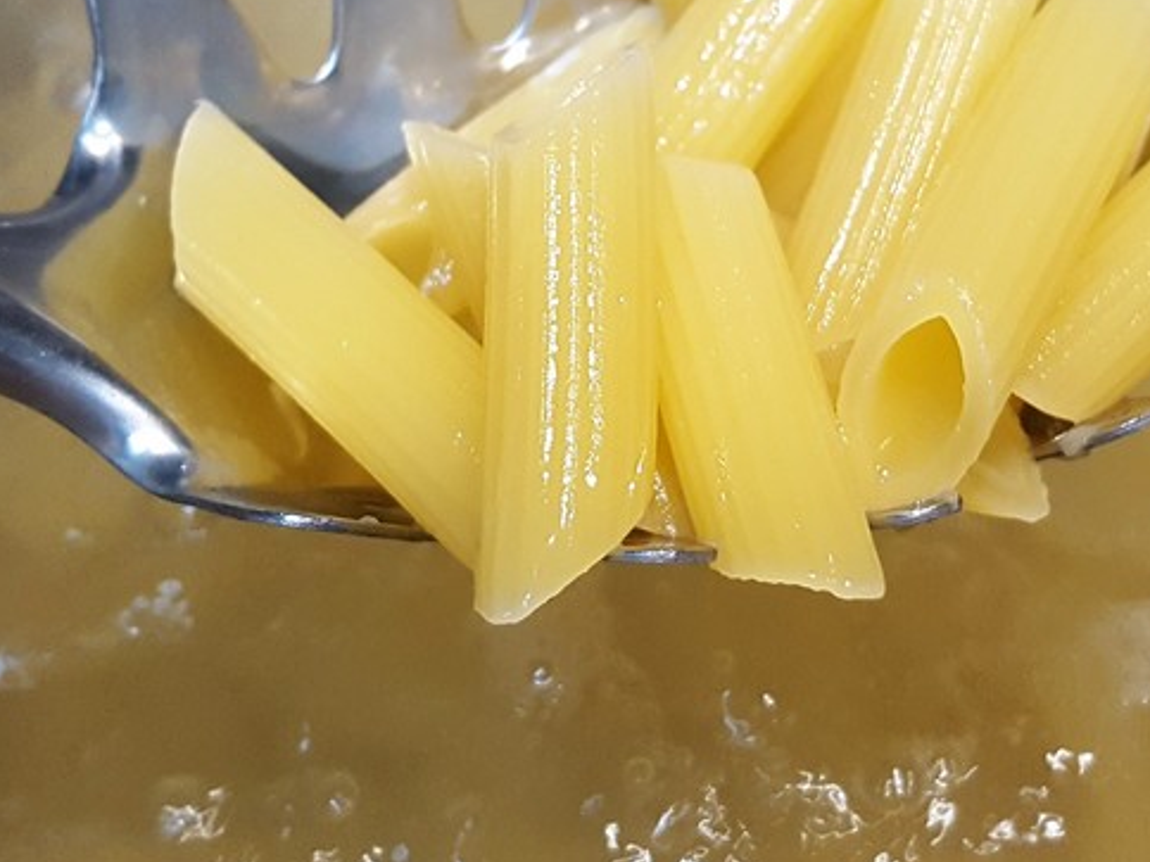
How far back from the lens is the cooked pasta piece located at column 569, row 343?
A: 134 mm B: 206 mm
B
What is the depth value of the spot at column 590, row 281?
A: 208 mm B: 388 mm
A
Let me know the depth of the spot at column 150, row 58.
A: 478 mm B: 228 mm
B
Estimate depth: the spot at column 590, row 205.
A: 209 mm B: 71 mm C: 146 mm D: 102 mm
A
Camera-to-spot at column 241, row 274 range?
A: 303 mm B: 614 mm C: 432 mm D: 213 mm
D
